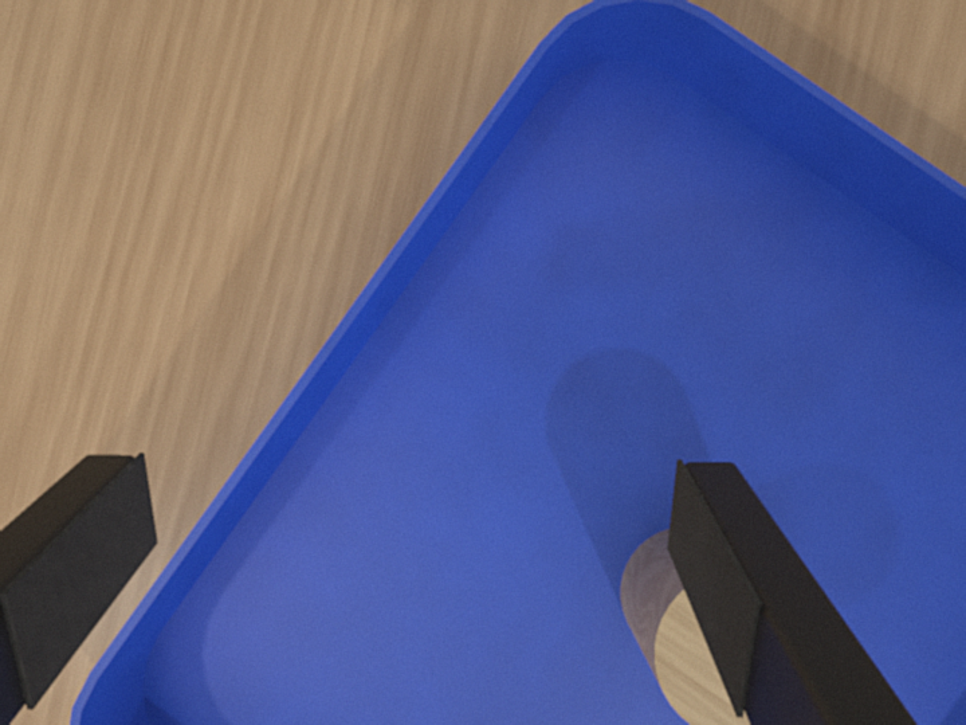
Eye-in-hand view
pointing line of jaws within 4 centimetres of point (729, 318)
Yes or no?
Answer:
no
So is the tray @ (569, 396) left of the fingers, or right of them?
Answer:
right
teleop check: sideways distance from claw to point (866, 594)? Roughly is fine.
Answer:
right: 12 centimetres
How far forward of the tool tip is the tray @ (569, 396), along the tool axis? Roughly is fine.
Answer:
10 centimetres
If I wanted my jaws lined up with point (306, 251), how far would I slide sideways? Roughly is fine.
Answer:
left: 4 centimetres
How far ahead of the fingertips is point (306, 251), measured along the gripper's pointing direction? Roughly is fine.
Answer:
12 centimetres
